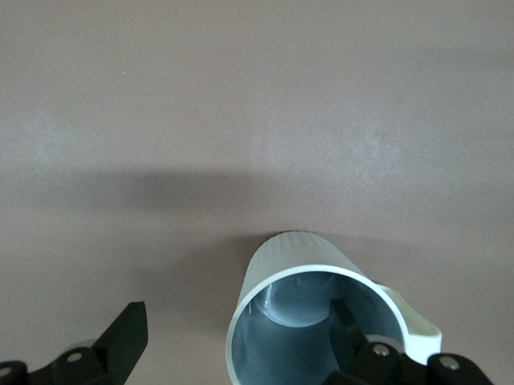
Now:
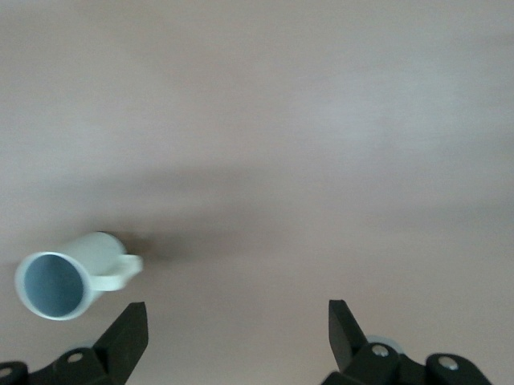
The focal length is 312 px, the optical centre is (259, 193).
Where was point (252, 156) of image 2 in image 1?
[25, 200]
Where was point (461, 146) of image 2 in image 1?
[380, 229]
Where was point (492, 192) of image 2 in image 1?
[427, 315]
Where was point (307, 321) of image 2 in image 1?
out of view
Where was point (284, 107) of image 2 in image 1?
[84, 124]
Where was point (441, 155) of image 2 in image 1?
[345, 240]
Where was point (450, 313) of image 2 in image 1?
out of view
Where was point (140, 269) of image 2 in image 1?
out of view
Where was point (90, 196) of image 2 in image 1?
out of view
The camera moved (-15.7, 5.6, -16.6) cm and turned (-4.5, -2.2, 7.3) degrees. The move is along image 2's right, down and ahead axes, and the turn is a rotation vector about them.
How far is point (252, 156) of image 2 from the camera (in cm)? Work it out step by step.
In image 1: (25, 200)
Lens distortion: small
Corrected for the turn = (25, 200) rotated by (4.5, 2.2, -7.3) degrees = (45, 204)
Disparity in x = 45 − 252 = -207 px
Pixels from centre = 45 − 259 = -214 px
Depth = (focal length × move right − pixels from centre × move ahead) ÷ disparity = (312 × (-15.7) − (-214) × (-16.6)) ÷ (-207) = (-4898.4 − 3552.4) ÷ (-207) = -8450.8 ÷ (-207) = 40.8 cm
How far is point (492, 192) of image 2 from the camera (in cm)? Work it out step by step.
In image 1: (427, 315)
Lens distortion: small
Corrected for the turn = (427, 315) rotated by (4.5, 2.2, -7.3) degrees = (451, 267)
Disparity in y = 267 − 192 = 75 px
Pixels from centre = 267 − 193 = 74 px
Depth = (focal length × move down − pixels from centre × move ahead) ÷ disparity = (312 × 5.6 − 74 × (-16.6)) ÷ 75 = (1747.2 − (-1228.4)) ÷ 75 = 2975.6 ÷ 75 = 39.7 cm
